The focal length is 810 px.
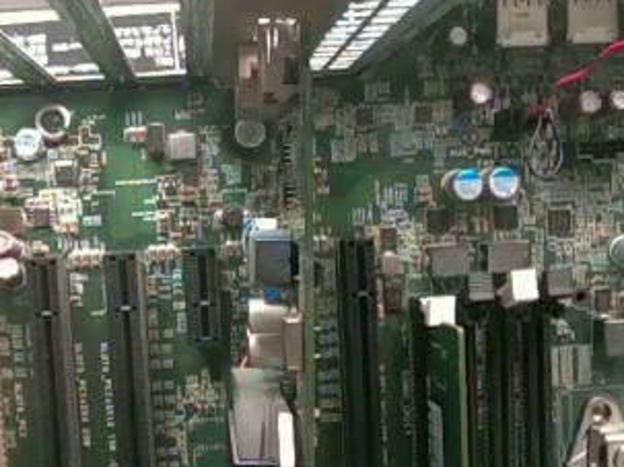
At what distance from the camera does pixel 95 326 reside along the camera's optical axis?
212 mm

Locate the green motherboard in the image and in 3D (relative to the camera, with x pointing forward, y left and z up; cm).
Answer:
(128,198), at (21.3, 4.9, 0.9)

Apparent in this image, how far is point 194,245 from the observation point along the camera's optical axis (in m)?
0.215

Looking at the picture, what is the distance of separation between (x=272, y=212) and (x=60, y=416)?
0.259 feet

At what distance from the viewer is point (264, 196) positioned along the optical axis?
0.217 m

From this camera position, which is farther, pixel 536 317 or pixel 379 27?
pixel 536 317

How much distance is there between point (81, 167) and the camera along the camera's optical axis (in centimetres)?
21.1

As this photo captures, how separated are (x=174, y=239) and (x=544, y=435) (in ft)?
0.376

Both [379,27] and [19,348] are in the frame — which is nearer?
[379,27]

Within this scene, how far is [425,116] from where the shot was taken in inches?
8.76

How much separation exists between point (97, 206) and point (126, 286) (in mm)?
23

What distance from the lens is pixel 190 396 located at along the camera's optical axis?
0.216m

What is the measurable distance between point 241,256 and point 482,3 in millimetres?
89

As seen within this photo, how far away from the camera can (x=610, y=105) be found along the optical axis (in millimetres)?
219

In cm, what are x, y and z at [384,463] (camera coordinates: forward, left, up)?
(22.1, -1.9, -6.3)

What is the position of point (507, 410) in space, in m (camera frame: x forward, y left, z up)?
(0.226, -0.053, -0.049)

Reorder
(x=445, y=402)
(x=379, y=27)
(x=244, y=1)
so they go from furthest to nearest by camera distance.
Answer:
(x=445, y=402) > (x=379, y=27) > (x=244, y=1)

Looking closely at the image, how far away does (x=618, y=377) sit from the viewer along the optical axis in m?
0.232
